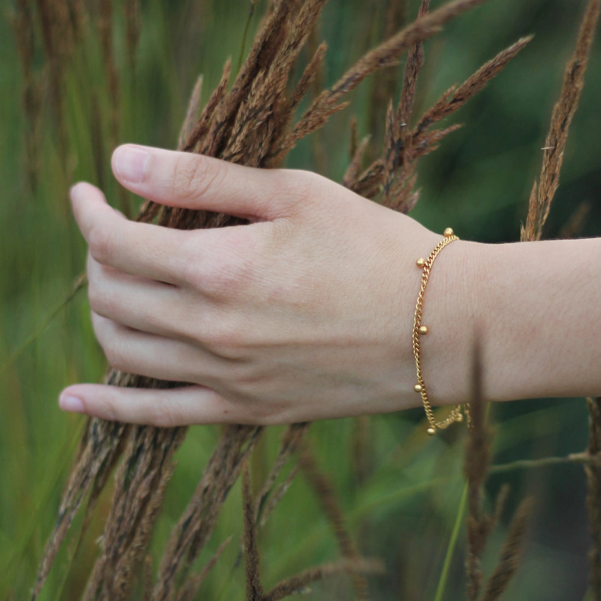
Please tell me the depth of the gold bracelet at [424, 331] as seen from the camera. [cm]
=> 28.0 centimetres
